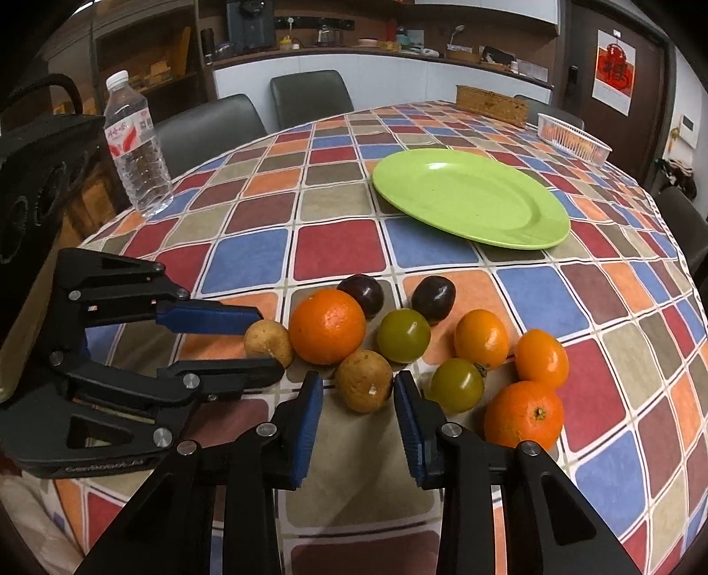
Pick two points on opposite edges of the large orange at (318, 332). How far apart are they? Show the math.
True span: about 3.9 cm
Opposite edges: (294, 350), (358, 304)
Apparent span = sqrt((358 - 294)^2 + (350 - 304)^2) = 79 px
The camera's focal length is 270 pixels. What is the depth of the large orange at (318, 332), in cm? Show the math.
Depth = focal length * true span / apparent span = 270 * 3.9 / 79 = 13.3 cm
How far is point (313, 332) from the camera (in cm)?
12.5
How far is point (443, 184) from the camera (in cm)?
28.0
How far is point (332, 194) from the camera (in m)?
0.27
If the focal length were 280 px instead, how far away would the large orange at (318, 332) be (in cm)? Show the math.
Depth = focal length * true span / apparent span = 280 * 3.9 / 79 = 13.8 cm
